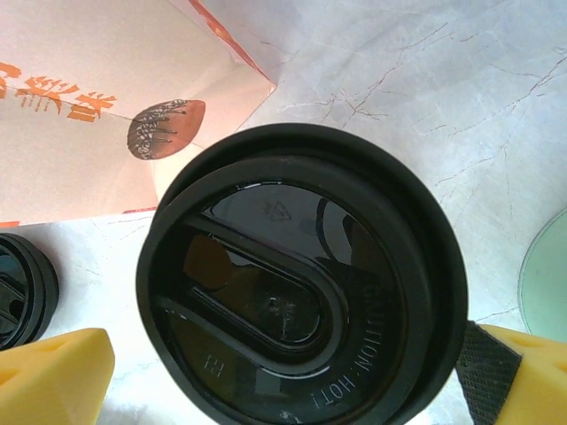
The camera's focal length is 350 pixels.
[request] Tell me the horizontal and vertical moves to align the end effector with the lidded takeout coffee located at [301, 275].
[reply] right: 0.004 meters / up: 0.021 meters
